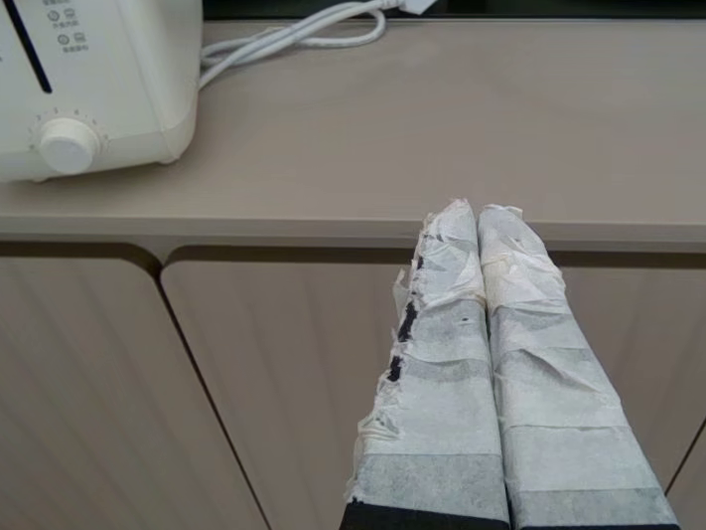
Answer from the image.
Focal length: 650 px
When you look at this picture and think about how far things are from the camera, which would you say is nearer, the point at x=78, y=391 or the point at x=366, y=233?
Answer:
The point at x=366, y=233.
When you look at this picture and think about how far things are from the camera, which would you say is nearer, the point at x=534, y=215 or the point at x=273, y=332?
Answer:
The point at x=534, y=215.
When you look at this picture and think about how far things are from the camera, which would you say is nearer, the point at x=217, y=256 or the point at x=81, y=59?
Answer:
The point at x=81, y=59.
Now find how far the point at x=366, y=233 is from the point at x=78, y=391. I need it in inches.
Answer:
About 12.3 inches.
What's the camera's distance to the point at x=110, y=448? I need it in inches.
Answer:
About 25.1 inches.
